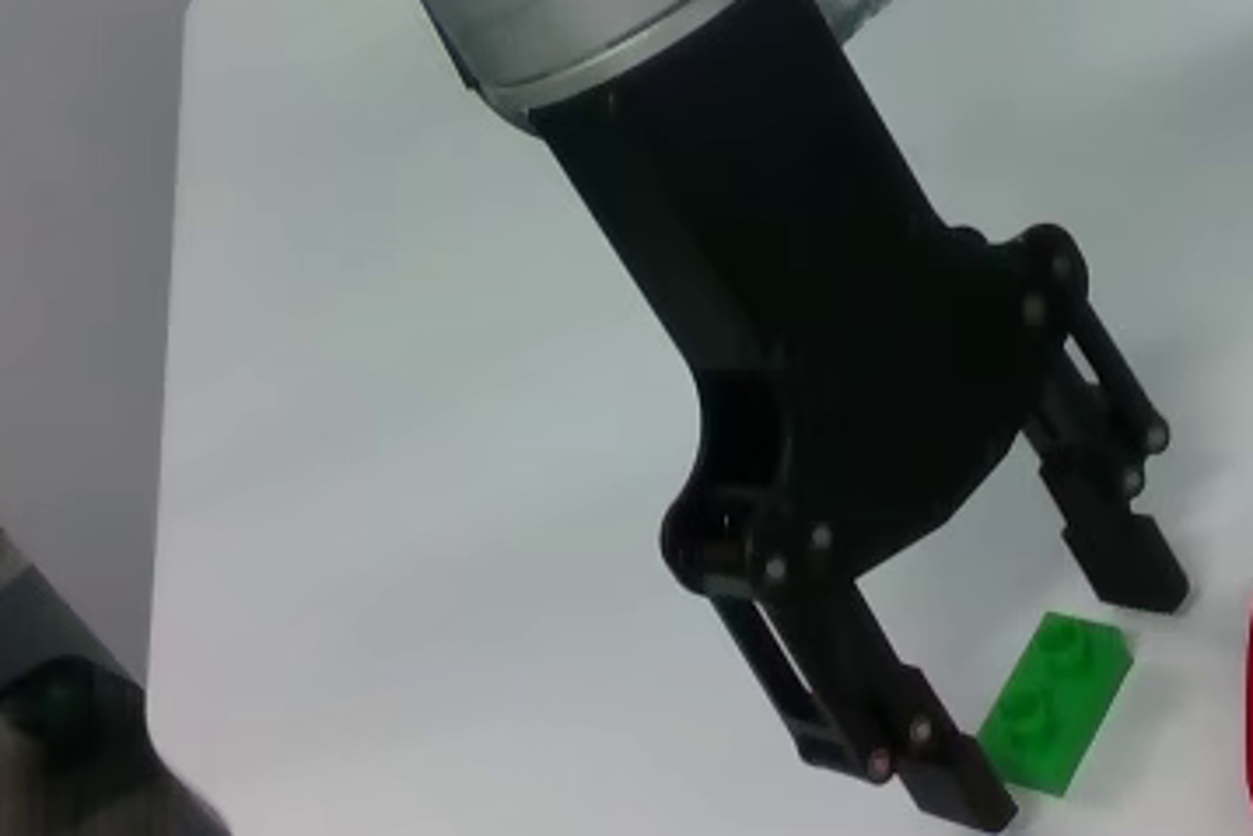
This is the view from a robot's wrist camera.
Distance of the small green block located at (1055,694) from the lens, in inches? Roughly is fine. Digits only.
15
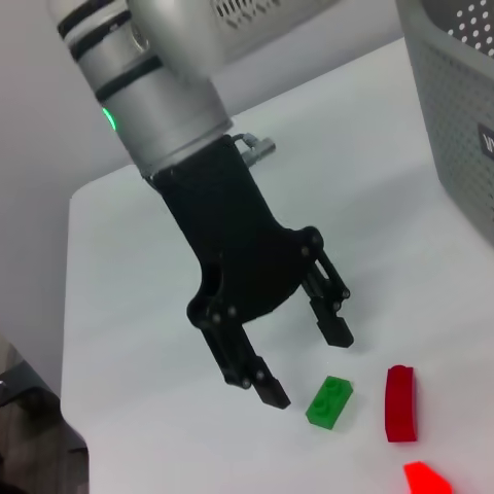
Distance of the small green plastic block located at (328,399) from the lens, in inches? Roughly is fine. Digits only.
15
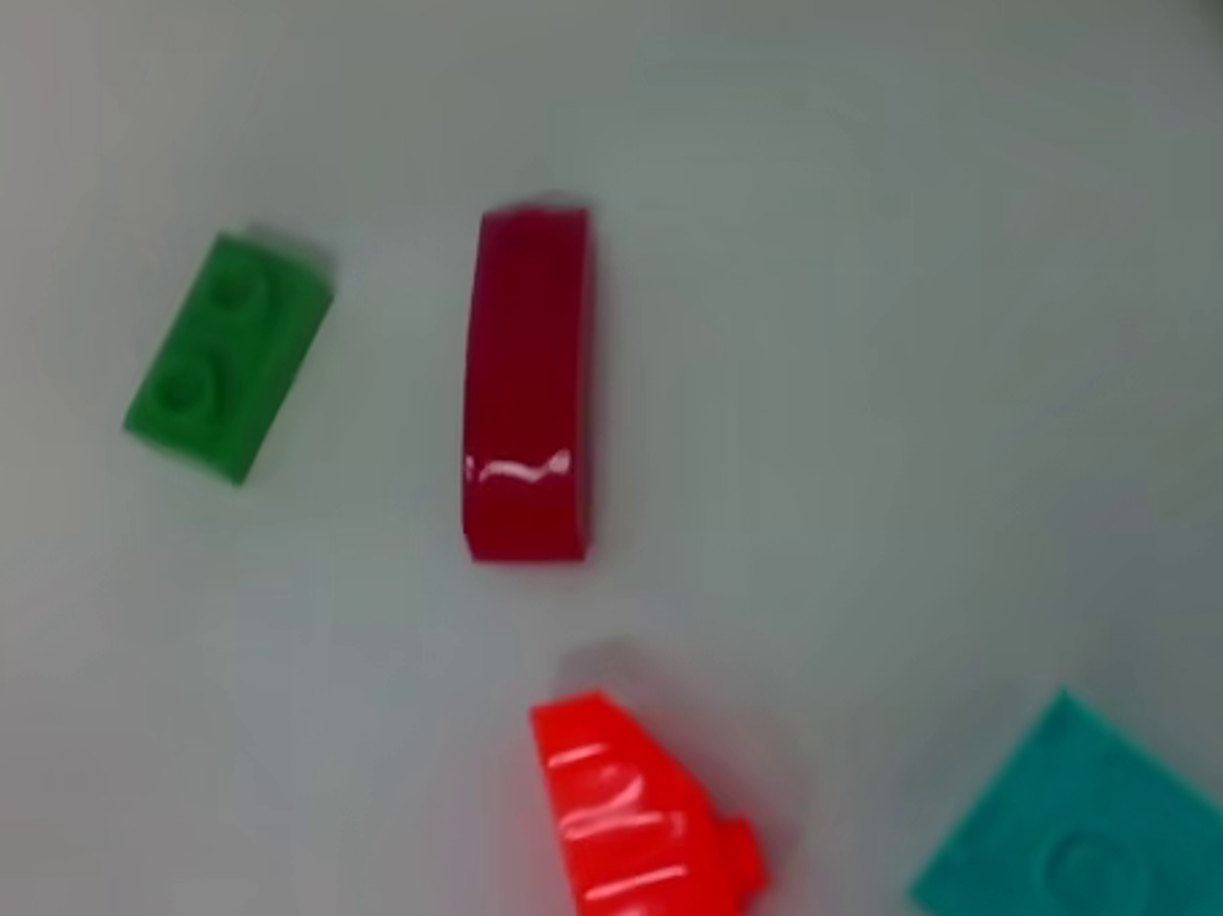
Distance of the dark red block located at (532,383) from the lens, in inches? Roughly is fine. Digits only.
9
